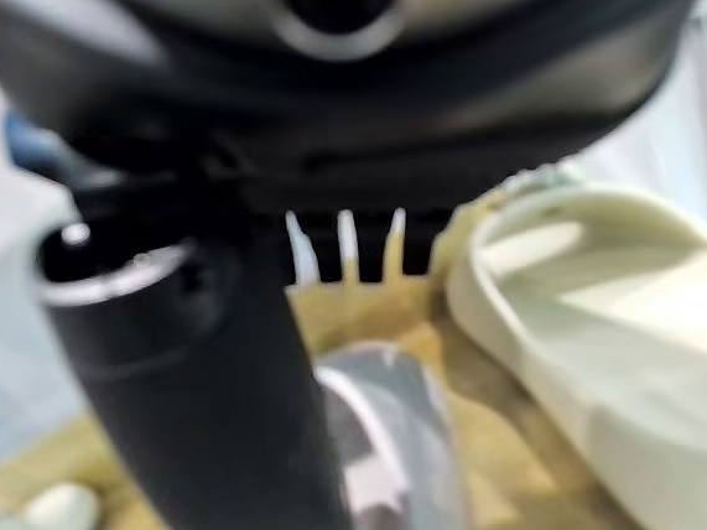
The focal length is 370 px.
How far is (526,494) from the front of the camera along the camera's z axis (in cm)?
14.2

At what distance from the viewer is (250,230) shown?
66 mm

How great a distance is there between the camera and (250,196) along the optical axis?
63 mm

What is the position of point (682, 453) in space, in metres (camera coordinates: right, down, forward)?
(0.093, 0.053, 0.100)

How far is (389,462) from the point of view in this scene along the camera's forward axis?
136 mm

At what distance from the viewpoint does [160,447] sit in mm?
64

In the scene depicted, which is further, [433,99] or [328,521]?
[328,521]

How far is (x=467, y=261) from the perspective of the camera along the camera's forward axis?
20.5 centimetres

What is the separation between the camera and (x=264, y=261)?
2.64 inches

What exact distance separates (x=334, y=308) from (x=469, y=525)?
0.155 m

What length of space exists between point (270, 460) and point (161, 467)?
0.73 inches

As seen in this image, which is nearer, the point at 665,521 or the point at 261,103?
the point at 261,103

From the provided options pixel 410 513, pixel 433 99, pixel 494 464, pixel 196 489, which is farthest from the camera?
pixel 494 464

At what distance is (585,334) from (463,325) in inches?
2.85

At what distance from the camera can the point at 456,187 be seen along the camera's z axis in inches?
2.48

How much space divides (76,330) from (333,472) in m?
0.060

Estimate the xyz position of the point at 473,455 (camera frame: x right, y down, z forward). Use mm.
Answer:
(56, 88, 169)

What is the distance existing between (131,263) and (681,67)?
1.084 metres

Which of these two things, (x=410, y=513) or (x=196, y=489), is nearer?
(x=196, y=489)

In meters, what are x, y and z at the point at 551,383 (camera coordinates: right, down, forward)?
(0.078, 0.047, 0.143)

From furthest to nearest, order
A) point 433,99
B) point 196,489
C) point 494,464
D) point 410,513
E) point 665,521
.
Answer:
point 494,464 → point 410,513 → point 665,521 → point 196,489 → point 433,99

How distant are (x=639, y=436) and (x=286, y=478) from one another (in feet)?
0.358

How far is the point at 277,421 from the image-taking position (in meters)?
0.070
